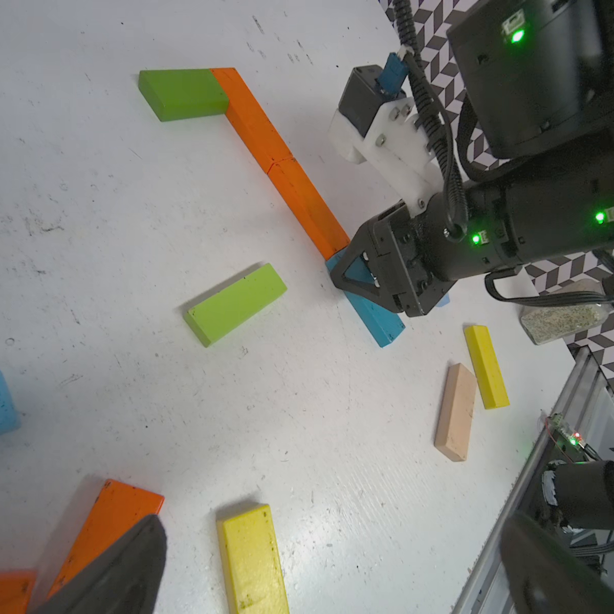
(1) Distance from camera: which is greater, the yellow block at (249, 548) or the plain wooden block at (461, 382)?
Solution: plain wooden block
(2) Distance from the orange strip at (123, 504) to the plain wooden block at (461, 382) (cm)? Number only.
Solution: 30.0
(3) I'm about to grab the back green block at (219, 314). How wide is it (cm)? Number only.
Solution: 2.6
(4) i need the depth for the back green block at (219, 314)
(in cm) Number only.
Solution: 23.2
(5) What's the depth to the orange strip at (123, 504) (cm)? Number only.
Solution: 16.8
